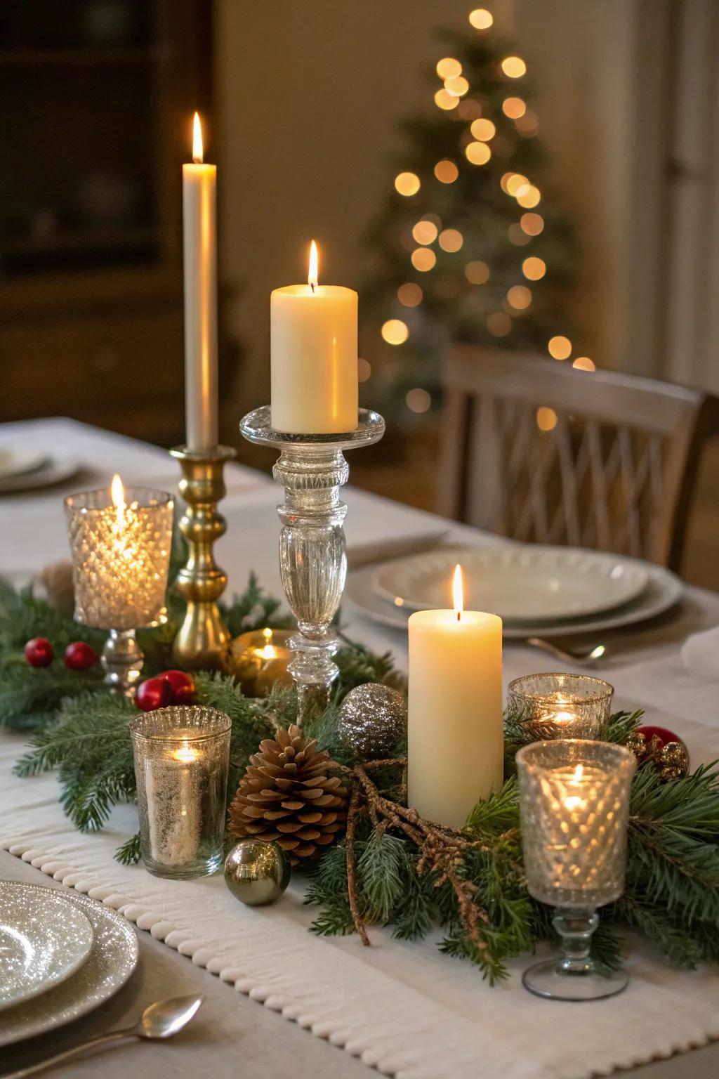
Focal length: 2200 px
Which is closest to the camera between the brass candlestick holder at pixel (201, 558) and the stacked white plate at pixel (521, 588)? The brass candlestick holder.
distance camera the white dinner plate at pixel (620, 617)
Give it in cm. Around 183.3 centimetres.
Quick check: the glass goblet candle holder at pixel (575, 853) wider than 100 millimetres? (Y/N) N.
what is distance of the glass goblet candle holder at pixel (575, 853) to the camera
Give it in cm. Around 121.5 centimetres.
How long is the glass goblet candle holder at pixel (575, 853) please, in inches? Around 5.7 inches.
